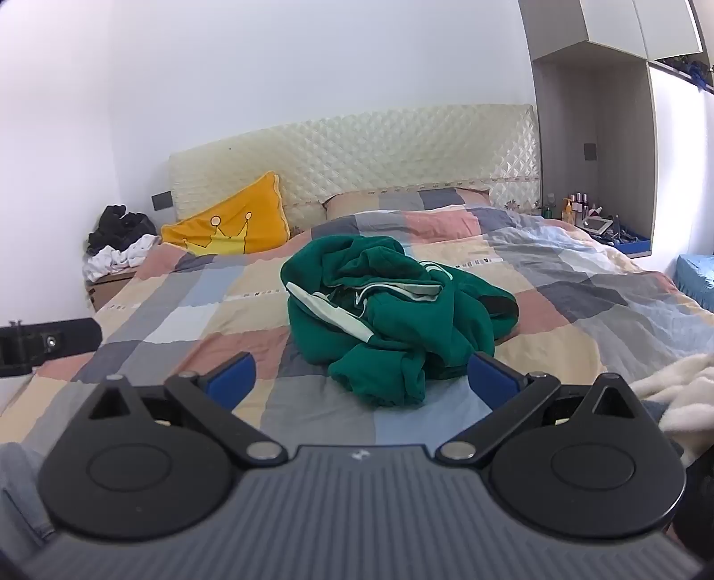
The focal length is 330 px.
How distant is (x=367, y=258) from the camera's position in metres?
0.613

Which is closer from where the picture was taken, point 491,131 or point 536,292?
point 536,292

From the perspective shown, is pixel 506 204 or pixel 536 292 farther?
pixel 506 204

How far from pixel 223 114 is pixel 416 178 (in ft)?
3.253

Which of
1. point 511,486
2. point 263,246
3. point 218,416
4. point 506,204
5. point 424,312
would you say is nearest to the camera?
point 511,486

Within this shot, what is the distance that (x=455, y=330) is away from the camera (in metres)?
0.448

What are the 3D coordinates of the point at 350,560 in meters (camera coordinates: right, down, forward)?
(-0.002, 0.039, 0.033)

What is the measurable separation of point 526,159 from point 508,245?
65.7cm

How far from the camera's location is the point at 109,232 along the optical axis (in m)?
1.310

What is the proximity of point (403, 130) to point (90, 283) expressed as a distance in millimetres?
1680

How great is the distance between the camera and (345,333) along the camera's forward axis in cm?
52.4

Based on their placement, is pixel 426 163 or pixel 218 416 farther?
pixel 426 163

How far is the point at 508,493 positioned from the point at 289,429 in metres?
0.431

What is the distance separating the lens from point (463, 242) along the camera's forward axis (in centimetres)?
104.9

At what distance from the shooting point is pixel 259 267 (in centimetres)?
105.6

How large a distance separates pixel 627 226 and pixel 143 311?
2.036 m

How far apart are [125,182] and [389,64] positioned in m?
1.589

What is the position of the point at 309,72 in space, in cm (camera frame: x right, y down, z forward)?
(-24.5, -95.2, 131.5)

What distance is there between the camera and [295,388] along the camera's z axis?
50.0 centimetres

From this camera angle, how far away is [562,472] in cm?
4.4

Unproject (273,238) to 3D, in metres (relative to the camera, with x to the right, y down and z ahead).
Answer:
(-0.355, -0.150, 1.281)

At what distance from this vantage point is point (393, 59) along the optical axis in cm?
128.6

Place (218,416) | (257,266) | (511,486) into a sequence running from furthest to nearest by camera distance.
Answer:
(257,266)
(218,416)
(511,486)
